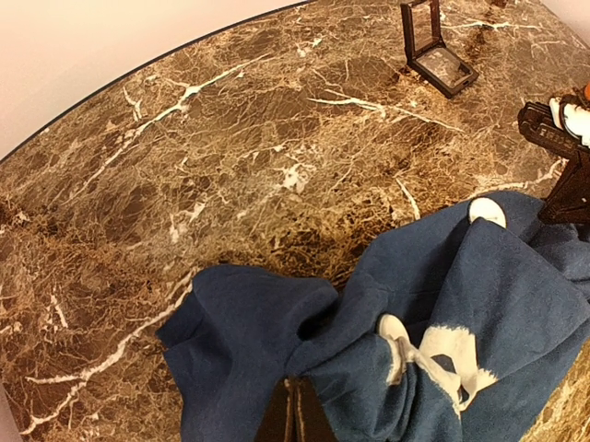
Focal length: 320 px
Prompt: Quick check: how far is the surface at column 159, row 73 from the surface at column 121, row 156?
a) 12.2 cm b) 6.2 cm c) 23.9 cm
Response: a

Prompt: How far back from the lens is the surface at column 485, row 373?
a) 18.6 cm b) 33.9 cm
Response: a

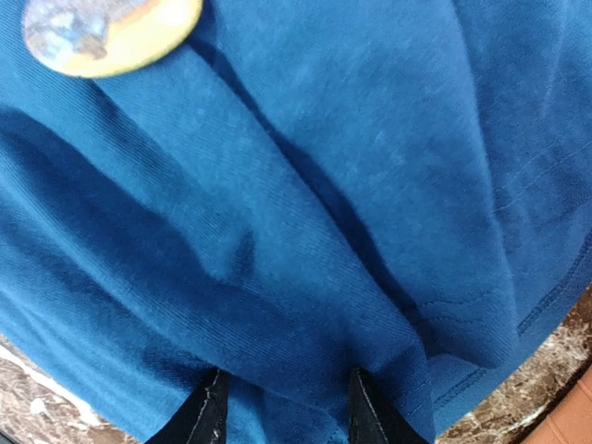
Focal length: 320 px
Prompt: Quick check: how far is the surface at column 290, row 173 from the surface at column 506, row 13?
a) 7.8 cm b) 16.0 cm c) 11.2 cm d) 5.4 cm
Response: a

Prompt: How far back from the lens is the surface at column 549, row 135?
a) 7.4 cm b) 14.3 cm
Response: a

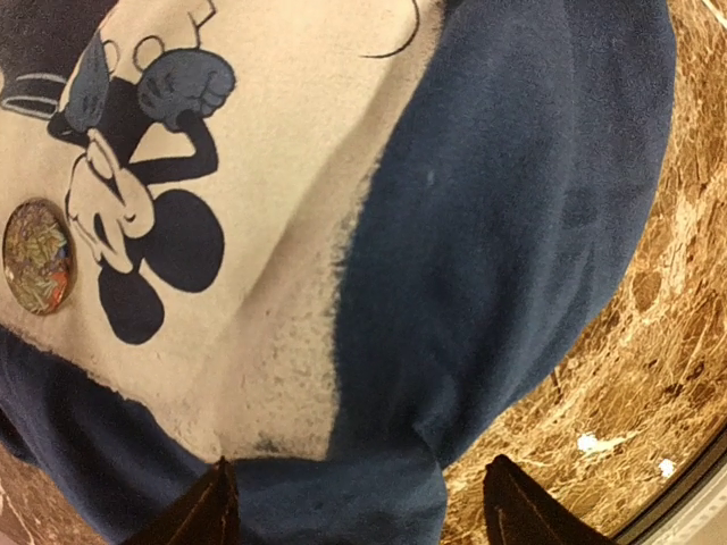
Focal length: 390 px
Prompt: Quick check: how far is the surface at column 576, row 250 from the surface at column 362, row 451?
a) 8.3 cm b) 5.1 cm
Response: a

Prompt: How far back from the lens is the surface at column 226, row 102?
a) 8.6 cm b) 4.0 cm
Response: a

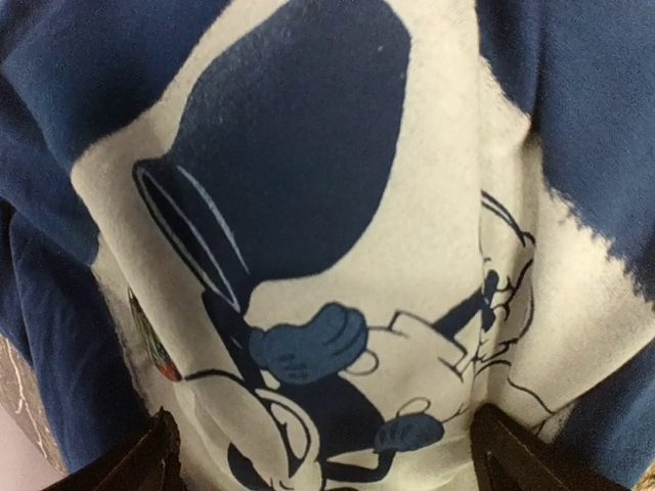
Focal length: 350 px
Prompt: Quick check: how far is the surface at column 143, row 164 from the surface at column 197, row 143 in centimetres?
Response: 1.7 cm

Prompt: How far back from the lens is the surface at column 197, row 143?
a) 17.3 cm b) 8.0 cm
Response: b

